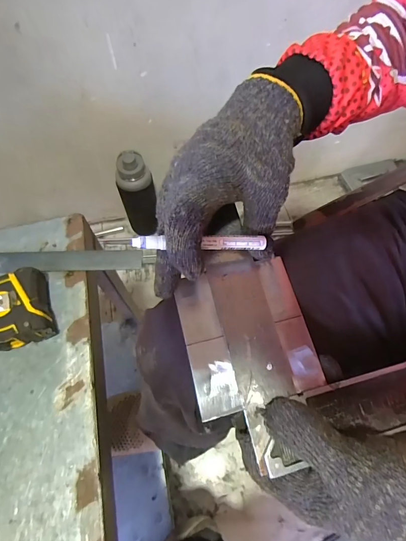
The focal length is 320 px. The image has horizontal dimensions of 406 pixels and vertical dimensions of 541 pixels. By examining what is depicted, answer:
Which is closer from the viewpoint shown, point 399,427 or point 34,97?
point 399,427

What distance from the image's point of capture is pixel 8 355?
325mm

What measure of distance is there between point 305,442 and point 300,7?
77.6 centimetres

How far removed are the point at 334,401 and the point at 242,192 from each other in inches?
6.90

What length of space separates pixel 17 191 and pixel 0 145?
14.8 cm

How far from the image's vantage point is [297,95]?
0.243 m

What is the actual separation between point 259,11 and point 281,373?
2.334 ft

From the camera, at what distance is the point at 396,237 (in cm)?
31.6

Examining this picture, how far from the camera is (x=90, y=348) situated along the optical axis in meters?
0.330

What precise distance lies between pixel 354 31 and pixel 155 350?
0.324 m

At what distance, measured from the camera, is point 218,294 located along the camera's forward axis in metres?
0.268

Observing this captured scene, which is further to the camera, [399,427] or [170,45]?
[170,45]

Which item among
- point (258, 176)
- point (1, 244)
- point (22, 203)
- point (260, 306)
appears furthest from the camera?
point (22, 203)

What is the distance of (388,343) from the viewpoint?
0.301m

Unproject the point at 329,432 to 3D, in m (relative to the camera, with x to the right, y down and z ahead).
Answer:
(0.083, 0.107, 0.210)

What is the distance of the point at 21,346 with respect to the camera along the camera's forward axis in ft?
1.074

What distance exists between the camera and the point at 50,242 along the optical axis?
1.257ft

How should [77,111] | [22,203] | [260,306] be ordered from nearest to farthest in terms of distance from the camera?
[260,306]
[77,111]
[22,203]

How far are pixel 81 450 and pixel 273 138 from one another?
30.9 centimetres

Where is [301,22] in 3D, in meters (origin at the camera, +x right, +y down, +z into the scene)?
(0.207, -0.520, 0.655)

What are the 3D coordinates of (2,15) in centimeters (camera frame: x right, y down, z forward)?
(-32.7, -41.7, 52.6)

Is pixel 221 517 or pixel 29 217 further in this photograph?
pixel 29 217

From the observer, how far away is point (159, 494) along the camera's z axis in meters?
0.612
